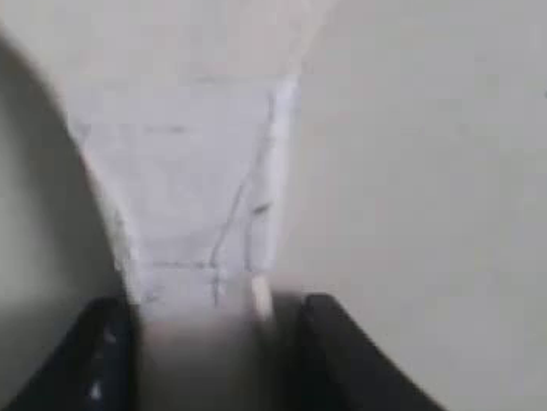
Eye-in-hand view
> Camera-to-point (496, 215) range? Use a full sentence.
The camera's distance to point (496, 215) comes out to 0.128 metres.
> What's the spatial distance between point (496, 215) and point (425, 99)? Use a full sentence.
In the real scene, point (496, 215) and point (425, 99) are separated by 0.022 metres, point to point.
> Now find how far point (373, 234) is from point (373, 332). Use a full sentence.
Point (373, 332) and point (373, 234) sit about 0.017 metres from each other.
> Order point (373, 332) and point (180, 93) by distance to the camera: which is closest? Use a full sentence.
Between point (373, 332) and point (180, 93), the one that comes first in depth is point (180, 93).
